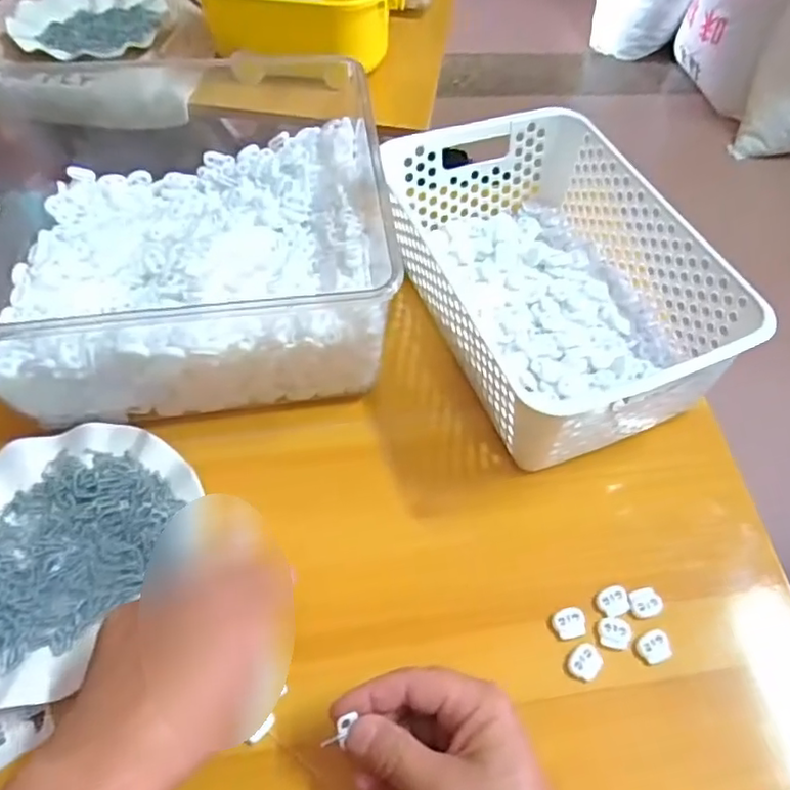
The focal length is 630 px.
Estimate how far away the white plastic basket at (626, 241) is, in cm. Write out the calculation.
Opposite edges: (469, 122), (647, 430)
Real span ≈ 30.5 cm
Span in the image = √((647 - 469)² + (430 - 122)²) = 356 px
Distance = focal length · real span / span in the image = 630 · 30.5 / 356 = 54.0 cm
